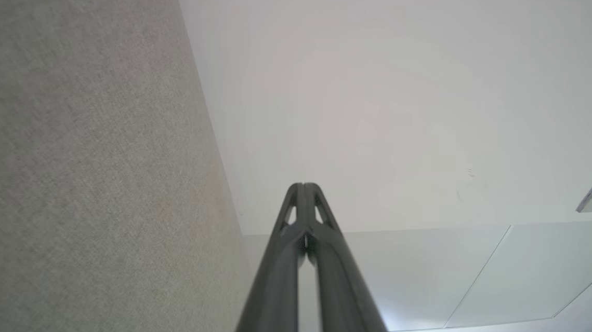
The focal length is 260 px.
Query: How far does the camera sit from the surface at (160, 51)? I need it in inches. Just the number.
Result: 10.5
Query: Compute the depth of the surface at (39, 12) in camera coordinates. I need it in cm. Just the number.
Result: 13.8
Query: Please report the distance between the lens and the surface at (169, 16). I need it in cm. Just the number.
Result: 29.0
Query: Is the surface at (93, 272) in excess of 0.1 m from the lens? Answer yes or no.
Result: Yes
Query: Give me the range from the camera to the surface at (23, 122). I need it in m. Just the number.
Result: 0.133
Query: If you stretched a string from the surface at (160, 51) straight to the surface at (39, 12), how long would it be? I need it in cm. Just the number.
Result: 13.4
